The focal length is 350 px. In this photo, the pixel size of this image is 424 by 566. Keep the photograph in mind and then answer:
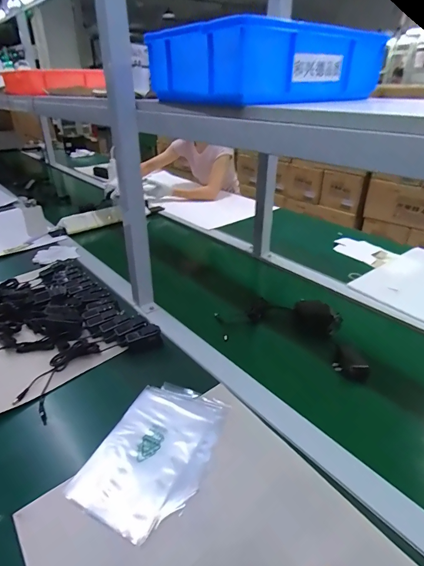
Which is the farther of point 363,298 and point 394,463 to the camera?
point 363,298

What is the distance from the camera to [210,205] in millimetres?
1630

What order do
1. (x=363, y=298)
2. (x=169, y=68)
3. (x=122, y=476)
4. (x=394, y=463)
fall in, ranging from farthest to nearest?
1. (x=363, y=298)
2. (x=394, y=463)
3. (x=169, y=68)
4. (x=122, y=476)

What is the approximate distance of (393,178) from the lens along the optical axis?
216.8 cm

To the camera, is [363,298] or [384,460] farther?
[363,298]

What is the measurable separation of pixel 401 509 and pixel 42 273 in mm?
928

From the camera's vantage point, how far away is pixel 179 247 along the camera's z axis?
1634 mm

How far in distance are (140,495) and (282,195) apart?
262.1cm

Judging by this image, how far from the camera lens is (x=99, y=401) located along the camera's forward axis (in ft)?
2.02

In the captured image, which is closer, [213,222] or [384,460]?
[384,460]

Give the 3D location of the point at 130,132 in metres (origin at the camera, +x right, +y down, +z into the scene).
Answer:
(-0.157, -0.290, 0.656)

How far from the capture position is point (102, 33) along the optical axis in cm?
59.7

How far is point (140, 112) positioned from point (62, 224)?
0.75 m

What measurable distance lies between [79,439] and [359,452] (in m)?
0.57

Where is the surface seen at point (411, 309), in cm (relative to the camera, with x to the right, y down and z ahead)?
(49.4, 6.5, 86.7)

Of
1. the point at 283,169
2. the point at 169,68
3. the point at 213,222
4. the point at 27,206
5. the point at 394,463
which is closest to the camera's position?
the point at 169,68

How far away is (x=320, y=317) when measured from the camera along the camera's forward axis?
2.617ft

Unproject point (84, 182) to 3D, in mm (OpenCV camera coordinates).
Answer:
(-806, -636, 2162)

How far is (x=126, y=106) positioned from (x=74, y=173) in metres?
1.72

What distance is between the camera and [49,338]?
0.72 meters

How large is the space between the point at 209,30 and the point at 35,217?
0.99 metres

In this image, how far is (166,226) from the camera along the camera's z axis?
1.57 meters

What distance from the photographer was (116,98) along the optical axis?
650 mm
